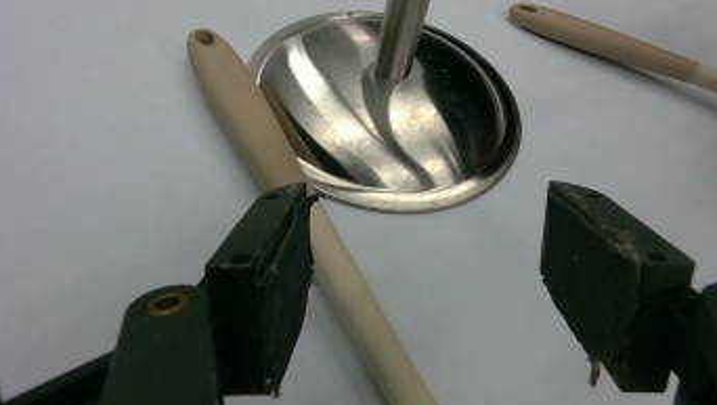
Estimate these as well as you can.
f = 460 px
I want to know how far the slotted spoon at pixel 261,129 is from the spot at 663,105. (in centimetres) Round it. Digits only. 25
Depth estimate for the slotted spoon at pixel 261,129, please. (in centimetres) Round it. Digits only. 20
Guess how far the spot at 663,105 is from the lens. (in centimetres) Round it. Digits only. 27
